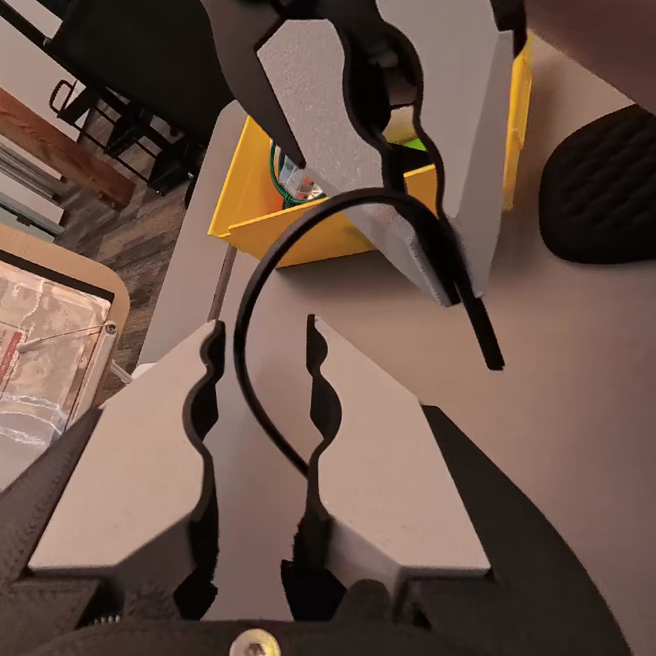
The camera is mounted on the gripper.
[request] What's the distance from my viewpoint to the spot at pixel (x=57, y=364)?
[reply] approximately 413 millimetres
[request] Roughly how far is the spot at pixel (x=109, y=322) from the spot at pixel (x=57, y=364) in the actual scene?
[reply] approximately 70 millimetres
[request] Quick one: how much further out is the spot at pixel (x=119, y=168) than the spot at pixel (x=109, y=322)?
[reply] approximately 2922 millimetres
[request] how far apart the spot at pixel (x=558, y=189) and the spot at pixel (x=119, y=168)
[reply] approximately 3747 millimetres
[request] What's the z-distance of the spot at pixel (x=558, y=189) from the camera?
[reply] approximately 365 millimetres
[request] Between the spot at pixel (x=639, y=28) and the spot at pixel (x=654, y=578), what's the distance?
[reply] approximately 273 millimetres
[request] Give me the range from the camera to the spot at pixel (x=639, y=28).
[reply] approximately 221 millimetres
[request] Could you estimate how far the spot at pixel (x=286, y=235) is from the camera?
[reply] approximately 128 millimetres
